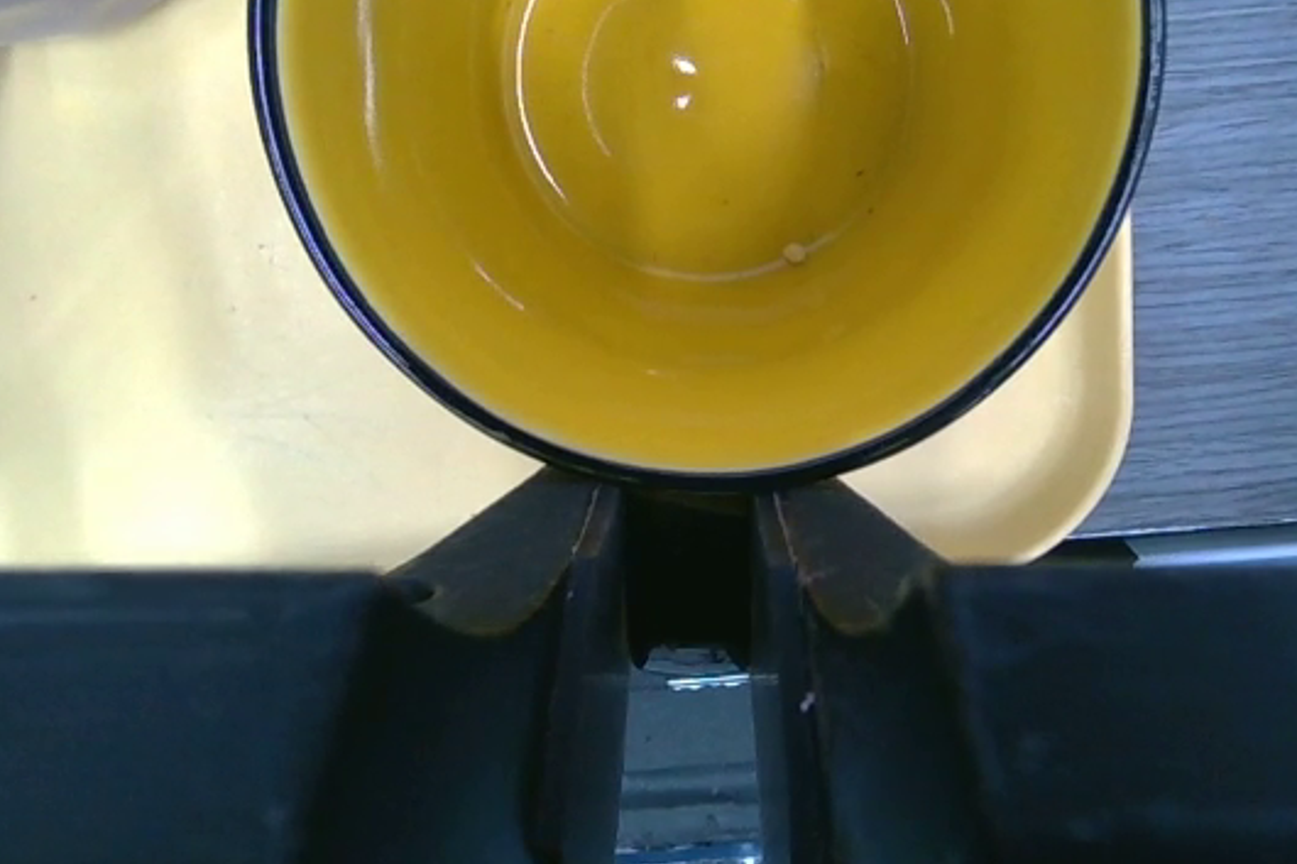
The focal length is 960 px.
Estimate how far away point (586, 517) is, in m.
0.094
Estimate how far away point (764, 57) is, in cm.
13.3
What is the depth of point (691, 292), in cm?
13.2
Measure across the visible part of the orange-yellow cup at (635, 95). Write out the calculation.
True size ≈ 9.2 cm
Edges: (258, 95), (1156, 95)
Size in the image = 1156 − 258 = 898 px
